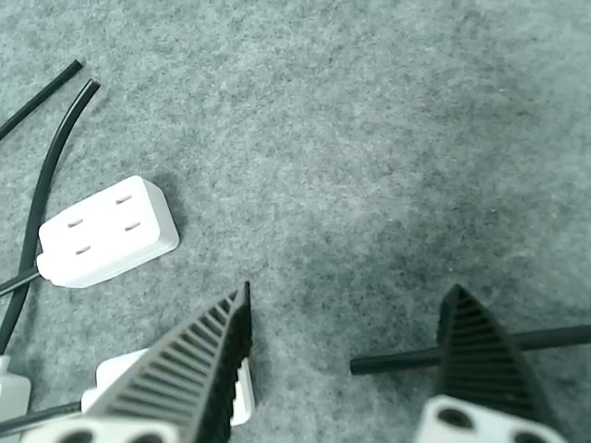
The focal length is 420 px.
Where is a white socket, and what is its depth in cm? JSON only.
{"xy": [106, 232], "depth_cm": 16.1}
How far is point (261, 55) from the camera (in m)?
0.188
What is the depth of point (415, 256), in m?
0.153
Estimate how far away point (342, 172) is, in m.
0.167
